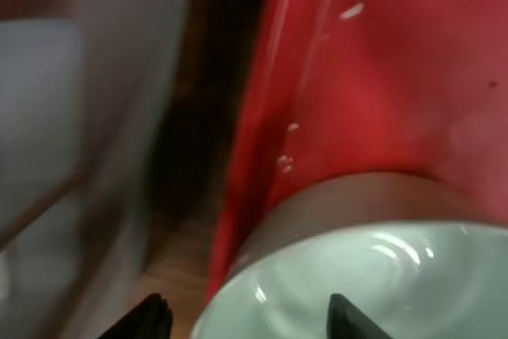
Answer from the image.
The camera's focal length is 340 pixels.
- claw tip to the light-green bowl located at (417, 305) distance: 9.0 centimetres
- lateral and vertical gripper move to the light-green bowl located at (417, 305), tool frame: 7.3 centimetres to the right, 3.6 centimetres down
